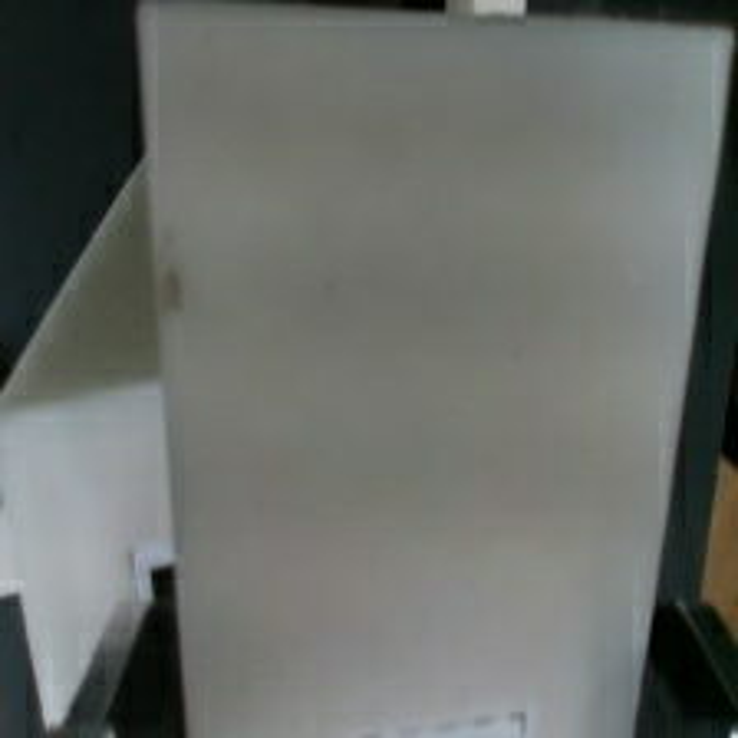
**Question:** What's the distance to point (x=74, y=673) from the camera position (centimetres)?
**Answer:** About 10 centimetres

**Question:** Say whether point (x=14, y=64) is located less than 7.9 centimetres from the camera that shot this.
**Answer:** No

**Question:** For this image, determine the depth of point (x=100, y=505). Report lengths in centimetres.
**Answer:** About 10 centimetres

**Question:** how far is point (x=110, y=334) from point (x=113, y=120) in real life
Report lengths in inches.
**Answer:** About 4 inches

